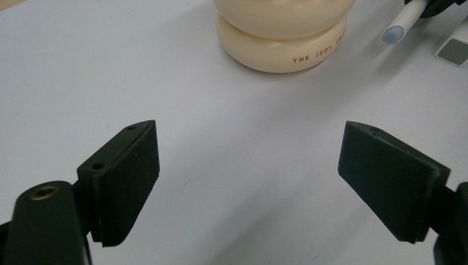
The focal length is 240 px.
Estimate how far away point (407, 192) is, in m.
0.073
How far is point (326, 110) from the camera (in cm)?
17.2
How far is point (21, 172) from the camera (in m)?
0.166
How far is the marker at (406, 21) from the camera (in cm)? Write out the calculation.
Actual size ≈ 1.3 cm
Edges: (398, 15), (412, 26)
Size in pixels = sqrt((412 - 398)^2 + (26 - 15)^2) = 18 px
Distance from the camera = focal length * actual size / size in pixels = 240 * 1.3 / 18 = 17.3 cm
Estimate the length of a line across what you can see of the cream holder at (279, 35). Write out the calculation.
Actual size ≈ 9.2 cm
Edges: (219, 36), (342, 36)
Size in pixels = 342 - 219 = 123 px
